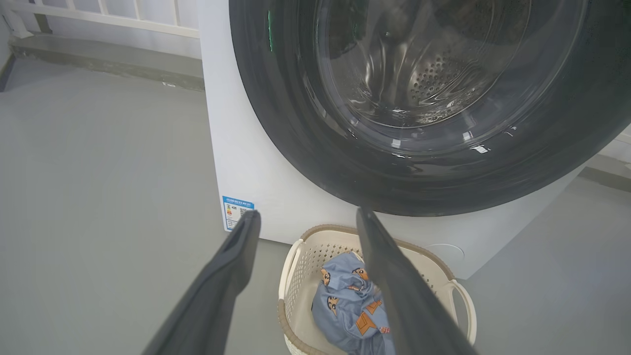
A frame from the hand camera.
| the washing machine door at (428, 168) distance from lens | 36 cm |
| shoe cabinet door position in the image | no shoe cabinet door in this image |
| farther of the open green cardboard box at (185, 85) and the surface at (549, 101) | not found |
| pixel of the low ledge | (99, 50) |
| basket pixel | (300, 251) |
